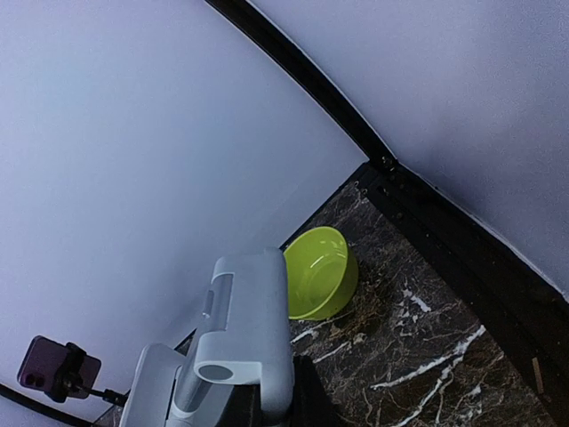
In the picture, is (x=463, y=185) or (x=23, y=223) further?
(x=23, y=223)

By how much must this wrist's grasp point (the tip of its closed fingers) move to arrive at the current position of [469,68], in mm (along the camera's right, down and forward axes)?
(93, -123, 21)

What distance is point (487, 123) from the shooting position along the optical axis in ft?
0.461

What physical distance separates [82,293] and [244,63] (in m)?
0.499

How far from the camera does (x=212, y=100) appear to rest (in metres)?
0.390

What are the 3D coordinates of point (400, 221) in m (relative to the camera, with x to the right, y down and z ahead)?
(0.155, 0.008, 0.359)

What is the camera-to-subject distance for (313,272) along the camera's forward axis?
0.377 metres

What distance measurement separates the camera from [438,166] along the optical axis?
0.968ft

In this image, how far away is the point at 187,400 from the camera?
0.104m

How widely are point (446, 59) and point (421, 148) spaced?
0.182m

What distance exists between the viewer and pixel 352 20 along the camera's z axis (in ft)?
0.584

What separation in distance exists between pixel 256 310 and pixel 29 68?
471mm

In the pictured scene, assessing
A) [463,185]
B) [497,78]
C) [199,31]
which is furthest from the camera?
[199,31]

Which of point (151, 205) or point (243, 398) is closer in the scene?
point (243, 398)

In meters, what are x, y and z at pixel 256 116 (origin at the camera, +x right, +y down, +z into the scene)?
(-0.028, -0.137, 0.413)

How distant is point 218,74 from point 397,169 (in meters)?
0.305

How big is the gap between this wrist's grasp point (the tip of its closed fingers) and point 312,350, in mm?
258

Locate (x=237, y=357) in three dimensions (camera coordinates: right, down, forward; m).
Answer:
(-0.010, 0.036, 0.070)

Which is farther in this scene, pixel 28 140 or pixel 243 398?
pixel 28 140

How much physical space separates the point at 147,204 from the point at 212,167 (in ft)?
0.383

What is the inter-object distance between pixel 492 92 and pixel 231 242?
1.442 ft

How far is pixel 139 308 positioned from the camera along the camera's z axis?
0.533 meters

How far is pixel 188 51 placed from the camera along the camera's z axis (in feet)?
1.149

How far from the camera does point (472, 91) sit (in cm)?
12.9

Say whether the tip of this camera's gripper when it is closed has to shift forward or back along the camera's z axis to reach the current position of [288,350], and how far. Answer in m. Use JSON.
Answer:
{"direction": "back", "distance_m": 0.019}

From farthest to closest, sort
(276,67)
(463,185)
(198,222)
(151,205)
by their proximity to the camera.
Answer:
(198,222)
(151,205)
(276,67)
(463,185)

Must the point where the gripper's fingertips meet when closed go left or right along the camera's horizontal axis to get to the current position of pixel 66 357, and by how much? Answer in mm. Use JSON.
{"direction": "left", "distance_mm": 272}
